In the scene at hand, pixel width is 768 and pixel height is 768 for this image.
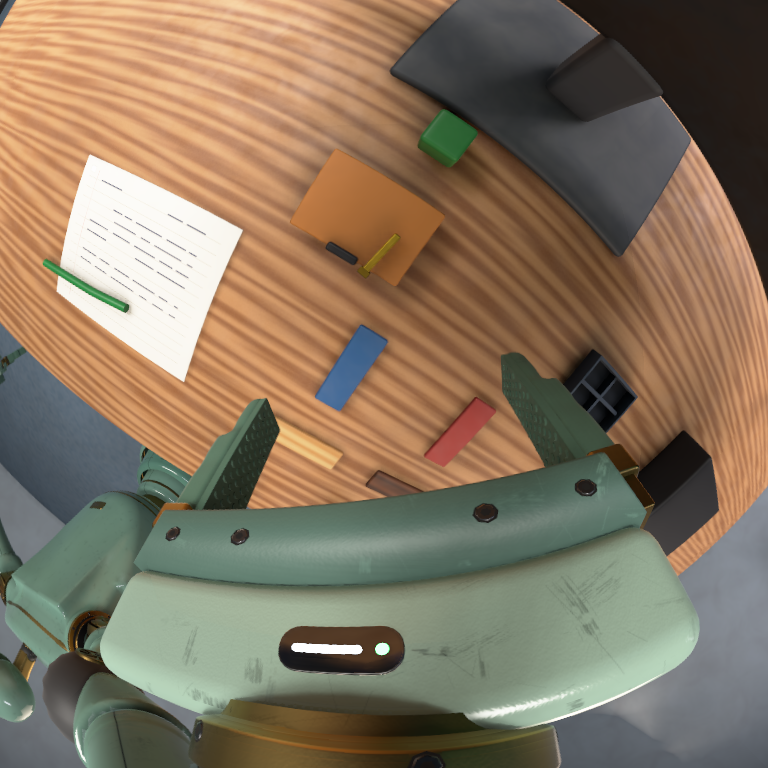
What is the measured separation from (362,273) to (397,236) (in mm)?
50

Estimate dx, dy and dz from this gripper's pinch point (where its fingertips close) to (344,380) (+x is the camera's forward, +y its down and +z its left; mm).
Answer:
(266, -10, 50)

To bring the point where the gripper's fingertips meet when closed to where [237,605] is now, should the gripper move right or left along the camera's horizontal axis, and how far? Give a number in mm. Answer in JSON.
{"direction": "left", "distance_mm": 25}

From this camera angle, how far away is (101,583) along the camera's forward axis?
1.174 feet

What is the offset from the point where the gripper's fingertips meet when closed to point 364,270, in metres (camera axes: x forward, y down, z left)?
(0.158, -0.116, 0.019)

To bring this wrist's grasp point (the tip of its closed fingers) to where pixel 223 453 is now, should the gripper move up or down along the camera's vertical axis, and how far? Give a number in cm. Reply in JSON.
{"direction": "down", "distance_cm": 2.1}

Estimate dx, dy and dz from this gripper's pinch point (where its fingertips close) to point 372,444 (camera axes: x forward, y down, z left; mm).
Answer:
(322, 83, 16)

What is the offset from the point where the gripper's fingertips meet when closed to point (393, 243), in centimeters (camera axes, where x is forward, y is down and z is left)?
(14.6, -14.0, -0.9)

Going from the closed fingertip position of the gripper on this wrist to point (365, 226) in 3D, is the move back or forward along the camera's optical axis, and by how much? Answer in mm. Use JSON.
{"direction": "forward", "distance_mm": 152}

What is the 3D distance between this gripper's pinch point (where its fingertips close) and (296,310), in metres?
0.27

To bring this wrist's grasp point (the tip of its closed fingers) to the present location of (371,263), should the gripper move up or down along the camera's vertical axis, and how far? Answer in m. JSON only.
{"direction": "up", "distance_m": 0.123}

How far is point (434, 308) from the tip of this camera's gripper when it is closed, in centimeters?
25.6

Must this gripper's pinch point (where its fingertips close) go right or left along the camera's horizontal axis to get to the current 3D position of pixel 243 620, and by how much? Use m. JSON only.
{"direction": "left", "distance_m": 0.023}

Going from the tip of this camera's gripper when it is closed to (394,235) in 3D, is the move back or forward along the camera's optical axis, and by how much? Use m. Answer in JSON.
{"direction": "forward", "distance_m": 0.143}

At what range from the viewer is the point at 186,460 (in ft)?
1.65

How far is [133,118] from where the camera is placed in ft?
0.82

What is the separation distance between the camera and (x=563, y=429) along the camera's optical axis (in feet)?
0.29

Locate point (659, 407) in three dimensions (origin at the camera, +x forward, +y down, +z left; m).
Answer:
(0.443, 0.042, -0.487)
